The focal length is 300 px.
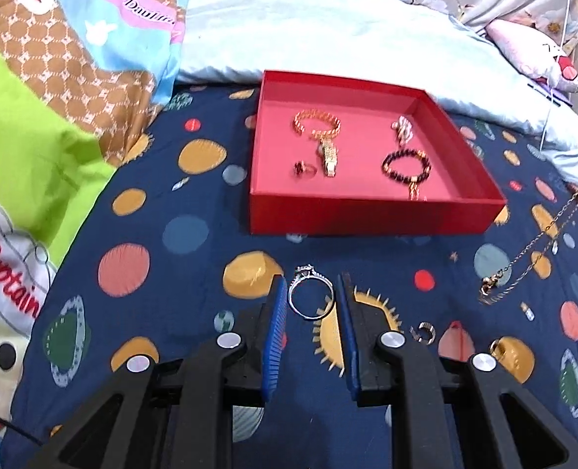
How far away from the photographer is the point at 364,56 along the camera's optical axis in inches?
18.52

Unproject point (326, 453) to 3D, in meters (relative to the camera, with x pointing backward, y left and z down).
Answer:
(-0.155, -0.021, 0.141)

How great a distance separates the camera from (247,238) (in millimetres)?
252

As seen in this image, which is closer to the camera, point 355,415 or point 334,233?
point 355,415

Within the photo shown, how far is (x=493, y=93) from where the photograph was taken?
0.490 m

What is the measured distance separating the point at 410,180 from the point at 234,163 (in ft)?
0.626

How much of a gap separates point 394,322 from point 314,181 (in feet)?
0.519

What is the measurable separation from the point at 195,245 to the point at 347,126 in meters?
0.248

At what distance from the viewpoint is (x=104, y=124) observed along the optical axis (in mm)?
275

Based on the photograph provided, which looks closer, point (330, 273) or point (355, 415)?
point (355, 415)

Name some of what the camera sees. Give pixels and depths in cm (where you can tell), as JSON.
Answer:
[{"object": "gold watch", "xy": [330, 158], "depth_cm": 31.2}, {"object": "colourful monkey-print quilt", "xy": [14, 81]}, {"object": "small ring", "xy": [305, 169]}, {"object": "thin gold chain necklace", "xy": [551, 221]}, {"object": "silver ring", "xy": [309, 293]}, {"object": "gold bracelet", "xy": [317, 122]}]

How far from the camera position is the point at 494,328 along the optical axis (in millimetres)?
212

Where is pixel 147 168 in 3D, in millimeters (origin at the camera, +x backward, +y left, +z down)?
(-297, 154, -68)

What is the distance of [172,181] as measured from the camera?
0.938ft

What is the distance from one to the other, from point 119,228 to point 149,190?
5.2 cm

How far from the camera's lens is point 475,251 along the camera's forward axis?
0.861 feet

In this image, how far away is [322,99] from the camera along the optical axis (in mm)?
392

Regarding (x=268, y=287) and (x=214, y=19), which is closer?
(x=268, y=287)
